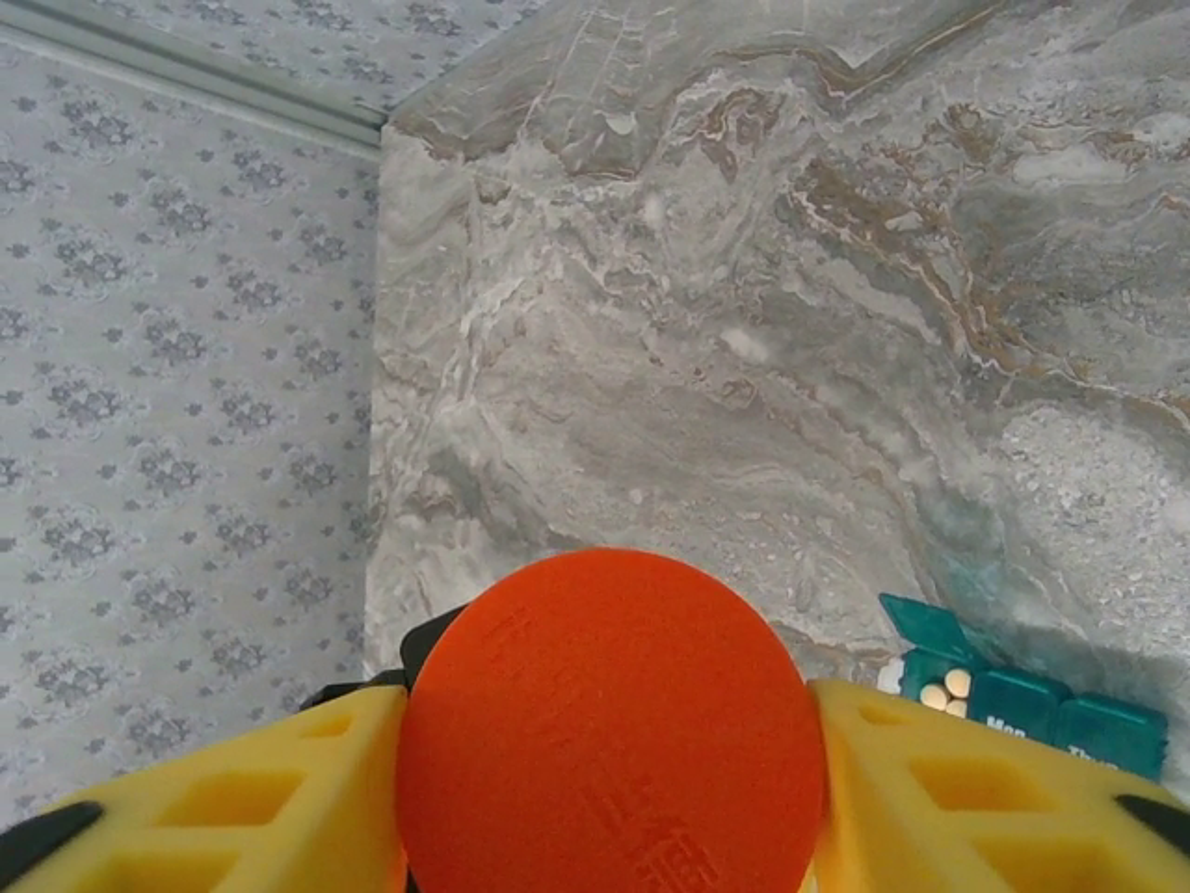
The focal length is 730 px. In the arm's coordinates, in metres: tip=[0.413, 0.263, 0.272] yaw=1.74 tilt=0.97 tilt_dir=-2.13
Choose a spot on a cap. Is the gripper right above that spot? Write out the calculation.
Cap: at (607, 707)
Going straight down, the gripper lands at: (605, 722)
Offset right in the image ≈ 0.009 m
Offset up in the image ≈ 0.004 m
Image right, in the arm's axes = (cos(yaw), sin(yaw)) = (cos(1.74), sin(1.74)) = (-0.168, 0.986)
Image up, in the arm's axes = (-sin(yaw), cos(yaw)) = (-0.986, -0.168)
Move = offset right × image right + offset up × image up = 0.009 × (-0.168, 0.986) + 0.004 × (-0.986, -0.168) = (-0.005, 0.008) m
New position = tip + move = (0.413, 0.263) + (-0.005, 0.008) = (0.408, 0.271) m
Distance to move = √((-0.005)² + 0.008²) = 0.009 m
Lined up (within 0.02 m)? 0.009 < 0.02, so yes
